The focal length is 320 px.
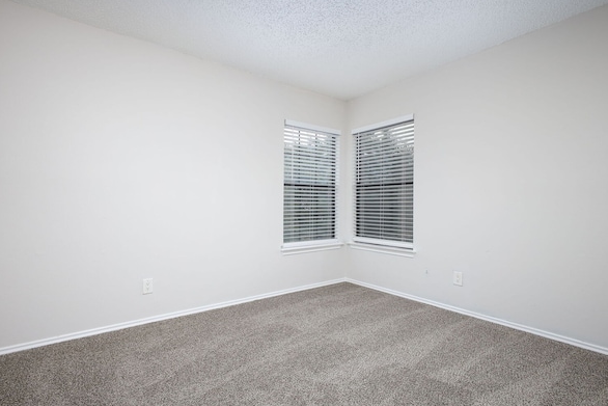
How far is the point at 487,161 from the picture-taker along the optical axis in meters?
2.97

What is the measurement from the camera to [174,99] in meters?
2.93

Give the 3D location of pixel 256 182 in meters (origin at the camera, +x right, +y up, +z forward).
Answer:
(-0.53, 0.23, 3.53)

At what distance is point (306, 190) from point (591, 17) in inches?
114

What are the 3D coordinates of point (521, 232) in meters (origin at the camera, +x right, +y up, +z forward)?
(1.83, -0.25, 2.74)

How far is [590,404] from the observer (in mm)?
1723

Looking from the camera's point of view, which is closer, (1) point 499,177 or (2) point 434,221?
(1) point 499,177

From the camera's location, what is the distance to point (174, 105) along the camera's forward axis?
293 centimetres

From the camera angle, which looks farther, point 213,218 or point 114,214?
point 213,218

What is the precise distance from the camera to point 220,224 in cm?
325

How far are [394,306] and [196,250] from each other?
2079 millimetres

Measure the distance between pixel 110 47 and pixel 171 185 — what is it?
1246mm

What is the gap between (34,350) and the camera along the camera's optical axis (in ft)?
7.33

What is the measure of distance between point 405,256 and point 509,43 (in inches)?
89.1

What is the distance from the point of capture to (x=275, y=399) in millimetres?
1710

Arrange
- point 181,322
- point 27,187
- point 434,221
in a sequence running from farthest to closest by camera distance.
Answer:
point 434,221
point 181,322
point 27,187

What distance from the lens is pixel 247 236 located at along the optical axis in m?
3.45

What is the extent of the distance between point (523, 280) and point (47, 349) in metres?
3.77

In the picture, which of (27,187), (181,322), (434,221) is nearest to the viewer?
(27,187)

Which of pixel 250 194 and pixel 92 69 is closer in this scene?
pixel 92 69

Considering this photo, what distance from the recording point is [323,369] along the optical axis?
204 cm

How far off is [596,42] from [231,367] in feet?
11.3

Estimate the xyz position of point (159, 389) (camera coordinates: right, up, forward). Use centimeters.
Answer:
(-82, -105, 177)
